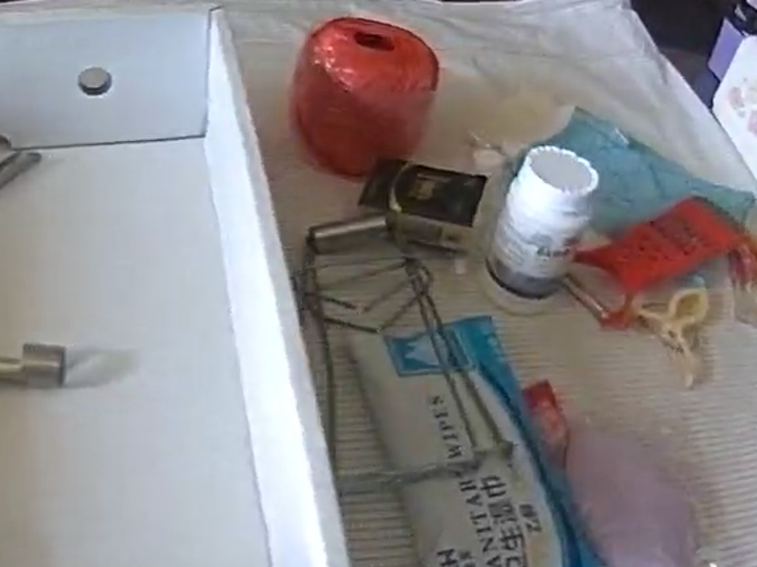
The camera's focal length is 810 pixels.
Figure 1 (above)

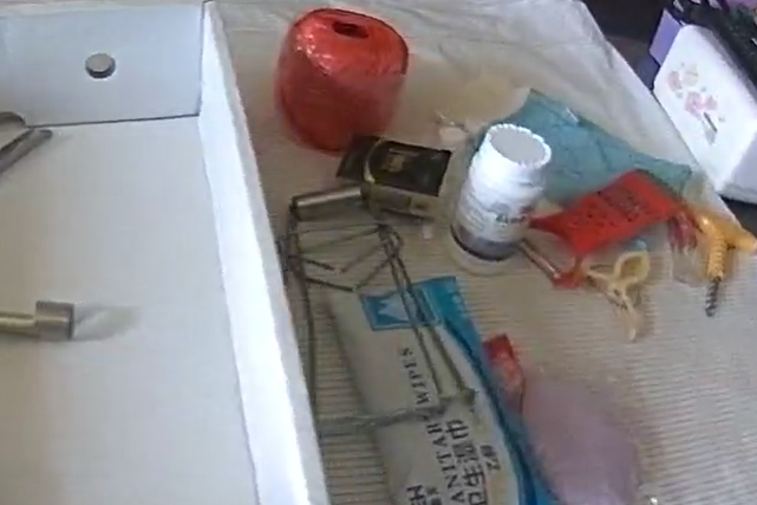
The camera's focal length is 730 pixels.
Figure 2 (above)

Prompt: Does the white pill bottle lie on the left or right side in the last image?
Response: right

